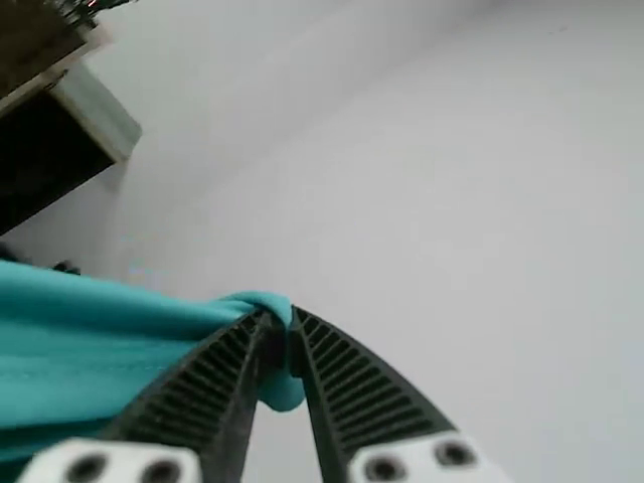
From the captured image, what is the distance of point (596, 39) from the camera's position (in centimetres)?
56.7

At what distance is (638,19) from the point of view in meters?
0.562
